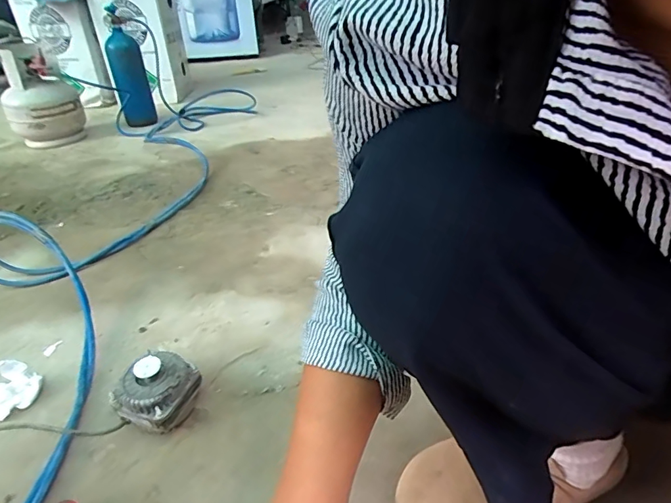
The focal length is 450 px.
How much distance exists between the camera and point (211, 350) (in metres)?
0.64

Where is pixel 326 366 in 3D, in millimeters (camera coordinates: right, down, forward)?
(-7, 91, 355)

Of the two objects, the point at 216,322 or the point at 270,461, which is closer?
the point at 270,461

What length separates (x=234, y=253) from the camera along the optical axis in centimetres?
80.4

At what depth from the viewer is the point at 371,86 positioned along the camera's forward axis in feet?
0.64

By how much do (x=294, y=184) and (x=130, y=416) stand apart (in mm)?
638

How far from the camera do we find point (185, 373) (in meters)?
0.54

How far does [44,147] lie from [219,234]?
862 mm

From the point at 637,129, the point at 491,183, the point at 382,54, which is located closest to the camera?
the point at 637,129

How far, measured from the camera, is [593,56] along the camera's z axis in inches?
5.10

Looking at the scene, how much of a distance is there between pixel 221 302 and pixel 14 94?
1.05m

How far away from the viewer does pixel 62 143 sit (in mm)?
1330

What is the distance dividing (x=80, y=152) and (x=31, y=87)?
236mm

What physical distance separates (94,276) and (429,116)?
735mm

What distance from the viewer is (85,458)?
509 millimetres

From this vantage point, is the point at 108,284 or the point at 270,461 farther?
the point at 108,284

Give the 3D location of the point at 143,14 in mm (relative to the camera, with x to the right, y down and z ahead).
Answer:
(-634, -785, 1483)

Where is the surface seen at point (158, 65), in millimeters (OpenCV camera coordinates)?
(-591, -621, 1500)

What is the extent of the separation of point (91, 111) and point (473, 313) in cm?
171.2

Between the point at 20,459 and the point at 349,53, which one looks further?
the point at 20,459

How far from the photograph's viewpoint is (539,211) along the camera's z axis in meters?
0.15

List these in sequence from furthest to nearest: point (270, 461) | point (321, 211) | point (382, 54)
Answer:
1. point (321, 211)
2. point (270, 461)
3. point (382, 54)

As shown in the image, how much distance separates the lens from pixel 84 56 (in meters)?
1.59
